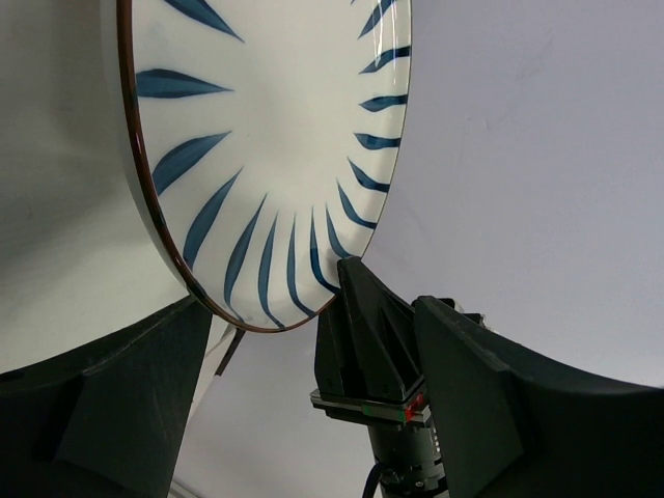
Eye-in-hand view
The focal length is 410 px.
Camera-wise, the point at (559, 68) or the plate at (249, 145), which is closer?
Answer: The plate at (249, 145).
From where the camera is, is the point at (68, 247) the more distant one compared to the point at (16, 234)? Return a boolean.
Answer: True
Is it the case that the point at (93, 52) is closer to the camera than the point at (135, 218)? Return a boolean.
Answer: True
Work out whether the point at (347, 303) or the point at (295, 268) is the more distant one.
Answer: The point at (347, 303).
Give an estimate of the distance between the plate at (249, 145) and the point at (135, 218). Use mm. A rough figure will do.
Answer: 67 millimeters.
